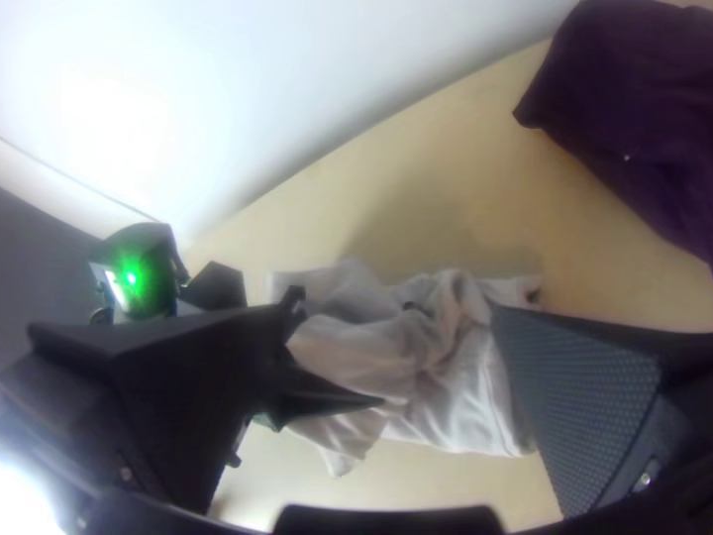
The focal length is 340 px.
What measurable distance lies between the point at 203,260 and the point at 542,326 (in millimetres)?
829

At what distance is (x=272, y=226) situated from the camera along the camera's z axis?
586 mm

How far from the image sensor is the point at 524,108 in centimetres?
24.8

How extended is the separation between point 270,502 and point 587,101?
596 millimetres

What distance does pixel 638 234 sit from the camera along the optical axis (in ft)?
0.67

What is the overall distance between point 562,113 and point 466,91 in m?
0.19

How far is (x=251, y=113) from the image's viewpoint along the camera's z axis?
0.68 metres

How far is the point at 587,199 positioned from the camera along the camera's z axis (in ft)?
0.79

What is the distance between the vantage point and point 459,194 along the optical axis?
0.34 meters

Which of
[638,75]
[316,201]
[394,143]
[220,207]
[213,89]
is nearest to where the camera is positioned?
[638,75]

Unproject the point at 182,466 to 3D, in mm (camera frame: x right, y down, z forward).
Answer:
(-39, 45, 58)

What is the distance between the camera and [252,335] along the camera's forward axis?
0.299 feet

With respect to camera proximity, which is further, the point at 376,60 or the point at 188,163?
the point at 188,163

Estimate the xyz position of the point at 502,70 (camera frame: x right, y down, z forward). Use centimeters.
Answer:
(17.7, -23.9, 33.9)

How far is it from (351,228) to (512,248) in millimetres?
218

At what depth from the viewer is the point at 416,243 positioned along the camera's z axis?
361mm

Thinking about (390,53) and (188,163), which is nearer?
(390,53)

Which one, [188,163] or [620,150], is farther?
[188,163]

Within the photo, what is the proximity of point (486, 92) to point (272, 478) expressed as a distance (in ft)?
1.93

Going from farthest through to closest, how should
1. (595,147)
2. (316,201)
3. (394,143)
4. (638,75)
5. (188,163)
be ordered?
1. (188,163)
2. (316,201)
3. (394,143)
4. (595,147)
5. (638,75)

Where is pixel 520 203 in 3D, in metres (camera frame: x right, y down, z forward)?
(0.153, -0.058, 0.289)

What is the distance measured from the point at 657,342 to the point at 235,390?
0.310ft

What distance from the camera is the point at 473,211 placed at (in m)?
0.32
